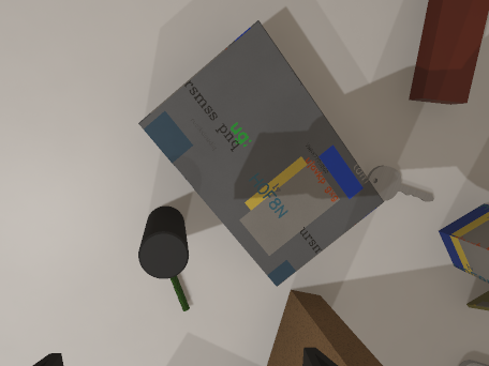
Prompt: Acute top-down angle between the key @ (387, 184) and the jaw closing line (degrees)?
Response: 19 deg

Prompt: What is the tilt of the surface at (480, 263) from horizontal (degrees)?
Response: 90 deg

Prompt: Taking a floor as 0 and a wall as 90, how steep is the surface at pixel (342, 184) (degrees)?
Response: 0 deg

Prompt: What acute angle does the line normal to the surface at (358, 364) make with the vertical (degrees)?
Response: 90 deg

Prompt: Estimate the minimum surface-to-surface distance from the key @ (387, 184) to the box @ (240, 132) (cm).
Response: 1.0 cm

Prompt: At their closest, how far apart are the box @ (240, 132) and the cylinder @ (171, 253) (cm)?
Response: 2.2 cm

